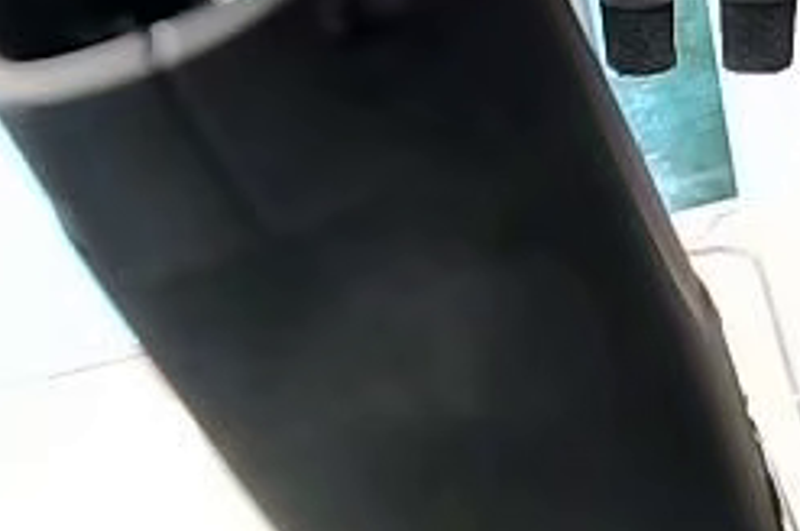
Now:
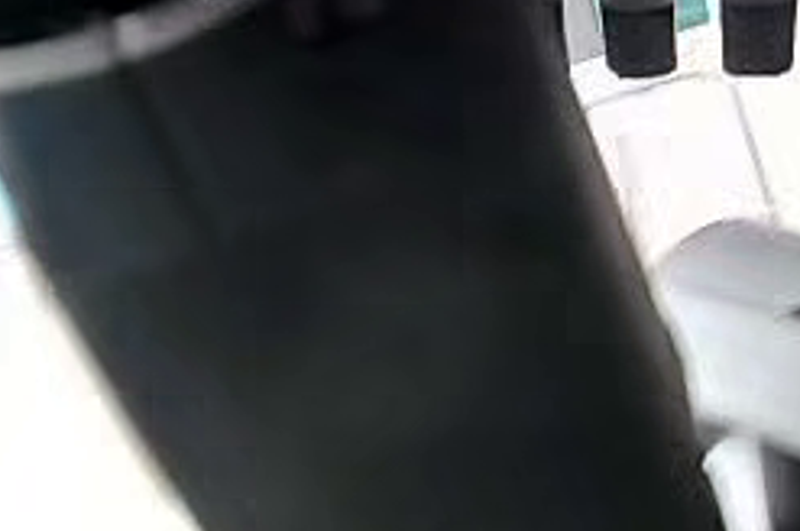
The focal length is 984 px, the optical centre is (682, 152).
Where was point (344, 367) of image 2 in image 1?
on the gripper
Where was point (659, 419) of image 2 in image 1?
on the gripper
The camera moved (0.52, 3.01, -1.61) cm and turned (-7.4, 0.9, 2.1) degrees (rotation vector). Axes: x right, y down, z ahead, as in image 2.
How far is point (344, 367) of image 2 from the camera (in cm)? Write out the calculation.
Match in image 1: it moves with the camera, so can't triangulate
Estimated depth ≈ 5.6 cm
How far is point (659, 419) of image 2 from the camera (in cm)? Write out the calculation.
Match in image 1: it moves with the camera, so can't triangulate
Estimated depth ≈ 6.5 cm
